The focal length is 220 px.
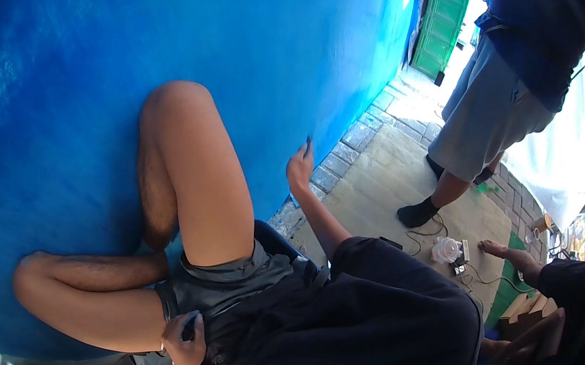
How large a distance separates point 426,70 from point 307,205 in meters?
2.20

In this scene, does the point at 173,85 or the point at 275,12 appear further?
the point at 275,12

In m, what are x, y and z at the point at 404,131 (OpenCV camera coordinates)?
(0.752, -0.336, 1.328)

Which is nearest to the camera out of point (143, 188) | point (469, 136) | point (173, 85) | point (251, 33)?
point (173, 85)

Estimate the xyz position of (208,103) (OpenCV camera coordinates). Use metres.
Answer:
(-0.116, -0.109, 0.280)

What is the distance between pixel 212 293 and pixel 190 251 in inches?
3.59

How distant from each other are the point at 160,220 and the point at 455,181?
107.1 cm

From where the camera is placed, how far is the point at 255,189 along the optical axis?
780mm

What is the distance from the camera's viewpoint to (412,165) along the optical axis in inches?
47.74

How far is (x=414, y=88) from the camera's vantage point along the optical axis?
1712 mm

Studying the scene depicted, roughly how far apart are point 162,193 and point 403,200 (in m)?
1.10

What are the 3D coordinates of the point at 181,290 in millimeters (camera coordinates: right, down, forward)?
(-211, 214, 359)

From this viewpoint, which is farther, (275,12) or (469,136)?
(469,136)

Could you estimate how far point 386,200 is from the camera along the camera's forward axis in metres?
1.09

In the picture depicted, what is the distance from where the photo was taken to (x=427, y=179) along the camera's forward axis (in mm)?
1142

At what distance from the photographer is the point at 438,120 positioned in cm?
143.3

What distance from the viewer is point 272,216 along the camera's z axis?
1.07 meters

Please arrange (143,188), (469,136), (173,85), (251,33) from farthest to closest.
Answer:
1. (469,136)
2. (251,33)
3. (143,188)
4. (173,85)

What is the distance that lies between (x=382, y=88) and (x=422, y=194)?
88.0 cm

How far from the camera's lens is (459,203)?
3.457 ft

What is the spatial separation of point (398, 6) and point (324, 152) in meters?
1.06

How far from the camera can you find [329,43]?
24.81 inches

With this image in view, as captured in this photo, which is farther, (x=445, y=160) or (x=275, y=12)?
(x=445, y=160)
